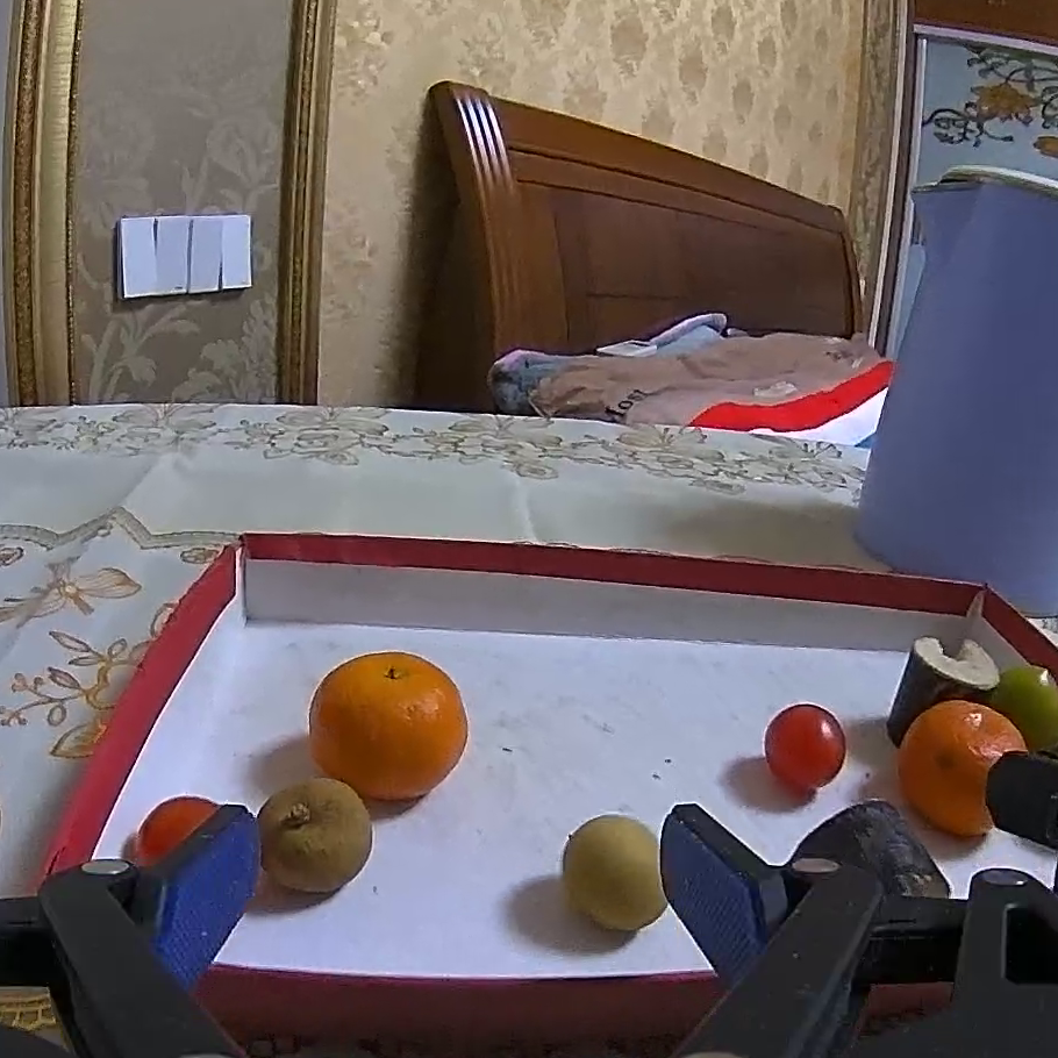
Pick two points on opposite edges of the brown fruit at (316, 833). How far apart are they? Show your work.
Physical span ~ 2.8 cm
Edges: (313, 778), (320, 896)
Span in pixels = sqrt((320 - 313)**2 + (896 - 778)**2) = 118 px
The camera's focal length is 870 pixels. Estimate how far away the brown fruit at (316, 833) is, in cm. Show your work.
Depth = focal length * physical span / span in pixels = 870 * 2.8 / 118 = 20.6 cm
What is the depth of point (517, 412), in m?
1.168
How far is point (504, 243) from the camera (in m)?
1.174
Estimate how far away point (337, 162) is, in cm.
104.0
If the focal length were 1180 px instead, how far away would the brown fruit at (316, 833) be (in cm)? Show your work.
Depth = focal length * physical span / span in pixels = 1180 * 2.8 / 118 = 28.0 cm
